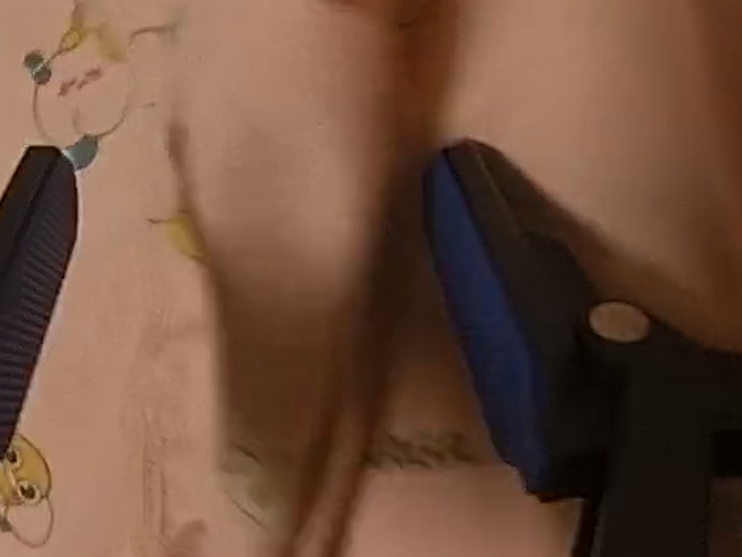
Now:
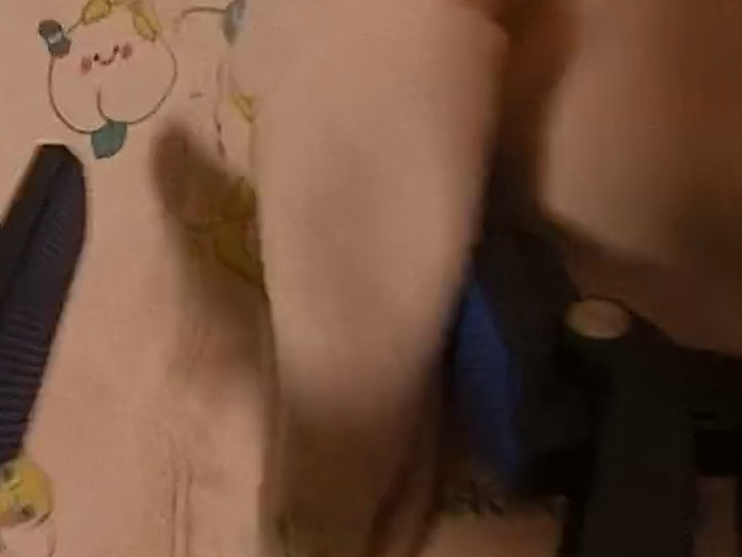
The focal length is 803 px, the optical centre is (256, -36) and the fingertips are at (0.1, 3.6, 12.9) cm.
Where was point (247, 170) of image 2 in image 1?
[190, 168]
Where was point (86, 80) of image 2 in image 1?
[65, 102]
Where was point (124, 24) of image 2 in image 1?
[93, 50]
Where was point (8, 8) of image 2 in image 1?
out of view
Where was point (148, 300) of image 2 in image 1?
[121, 293]
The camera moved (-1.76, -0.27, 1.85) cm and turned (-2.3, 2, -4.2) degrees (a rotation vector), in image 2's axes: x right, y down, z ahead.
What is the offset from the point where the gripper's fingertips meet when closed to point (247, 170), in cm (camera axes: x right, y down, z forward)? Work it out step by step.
Same point in image 1: (190, 168)
Lens distortion: small
Without the rotation = (190, 168) rotated by (2.3, -2, 4.2) degrees = (149, 128)
Parallax in x = 149 - 247 = -98 px
Pixels from centre = 149 - 256 = -107 px
Depth = (focal length * move right - pixels from centre * move ahead) / parallax = (803 * (-1.76) - (-107) * 1.85) / (-98) = (-1413.28 - (-197.95)) / (-98) = -1215.33 / (-98) = 12.4 cm
Right of the camera = (x - centre x) * depth / focal length = (247 - 256) * 12.4 / 803 = -0.1 cm
Down from the camera = (y - centre y) * depth / focal length = (170 - (-36)) * 12.4 / 803 = 3.2 cm
Offset = (right, down, depth) - fingertips = (-0.1, 3.2, 12.4) - (0.1, 3.6, 12.9) = (-0.2, -0.4, -0.5) cm
Between the fingers? yes
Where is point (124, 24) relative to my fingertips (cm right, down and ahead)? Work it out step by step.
Same point in image 1: (93, 50)
Lens distortion: small
Without the rotation = (93, 50) rotated by (2.3, -2, 4.2) degrees = (59, 5)
Parallax in x = 59 - 124 = -65 px
Pixels from centre = 59 - 256 = -197 px
Depth = (focal length * move right - pixels from centre * move ahead) / parallax = (803 * (-1.76) - (-197) * 1.85) / (-65) = (-1413.28 - (-364.45)) / (-65) = -1048.83 / (-65) = 16.1 cm
Right of the camera = (x - centre x) * depth / focal length = (124 - 256) * 16.1 / 803 = -2.6 cm
Down from the camera = (y - centre y) * depth / focal length = (24 - (-36)) * 16.1 / 803 = 1.2 cm
Offset = (right, down, depth) - fingertips = (-2.6, 1.2, 16.1) - (0.1, 3.6, 12.9) = (-2.7, -2.4, 3.2) cm
Between the fingers? no
